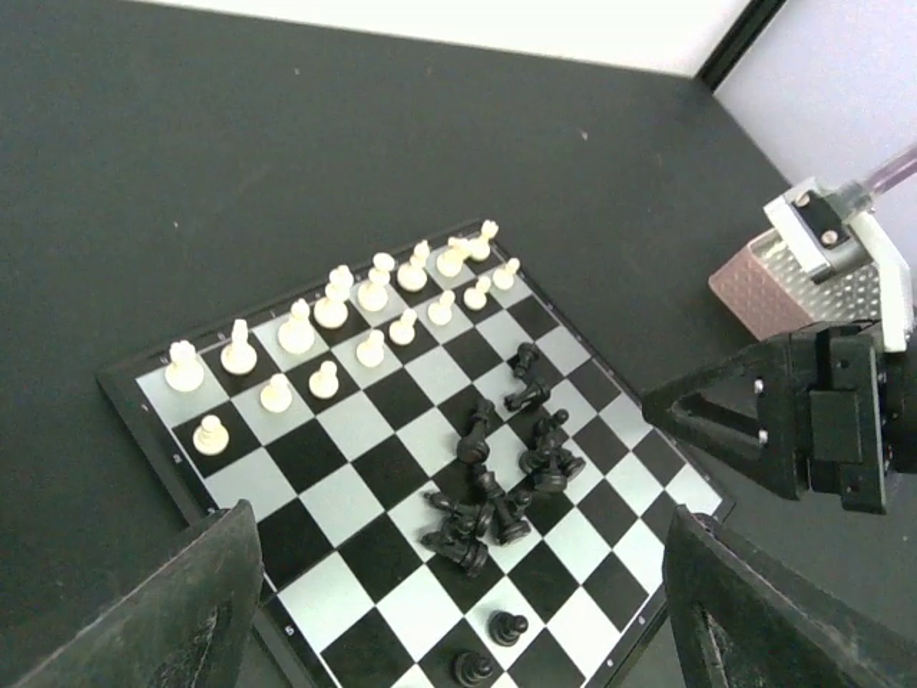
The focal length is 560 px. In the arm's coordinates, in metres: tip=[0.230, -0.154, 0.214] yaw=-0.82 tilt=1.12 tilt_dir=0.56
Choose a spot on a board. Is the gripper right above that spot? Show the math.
Board: pixel (361, 609)
Spot straight below the gripper: (304, 672)
Error right in the picture ≈ 0.021 m
Error up in the picture ≈ 0.027 m
Picture right, in the arm's axes = (cos(yaw), sin(yaw)) = (cos(-0.82), sin(-0.82)) = (0.682, -0.731)
Picture up, in the arm's axes = (-sin(yaw), cos(yaw)) = (0.731, 0.682)
Move = error right · picture right + error up · picture up = 0.021 · (0.682, -0.731) + 0.027 · (0.731, 0.682) = (0.034, 0.003) m
New position = tip + move = (0.230, -0.154) + (0.034, 0.003) = (0.264, -0.151) m
Distance to move = √(0.034² + 0.003²) = 0.034 m
Lined up (within 0.02 m)? 0.034 ≥ 0.02, so no
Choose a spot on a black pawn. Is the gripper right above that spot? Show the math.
Black pawn: pixel (505, 627)
Spot straight below the gripper: (304, 672)
Error right in the picture ≈ -0.009 m (as if seen from straight overhead; perspective puts the point's pixel right of the landing spot)
Error up in the picture ≈ -0.019 m (as if seen from straight overhead; perspective puts the point's pixel above the landing spot)
Picture right, in the arm's axes = (cos(yaw), sin(yaw)) = (cos(-0.82), sin(-0.82)) = (0.682, -0.731)
Picture up, in the arm's axes = (-sin(yaw), cos(yaw)) = (0.731, 0.682)
Move = error right · picture right + error up · picture up = -0.009 · (0.682, -0.731) + (-0.019) · (0.731, 0.682) = (-0.020, -0.006) m
New position = tip + move = (0.230, -0.154) + (-0.020, -0.006) = (0.210, -0.160) m
Distance to move = √((-0.020)² + (-0.006)²) = 0.021 m
Lined up (within 0.02 m)? 0.021 ≥ 0.02, so no
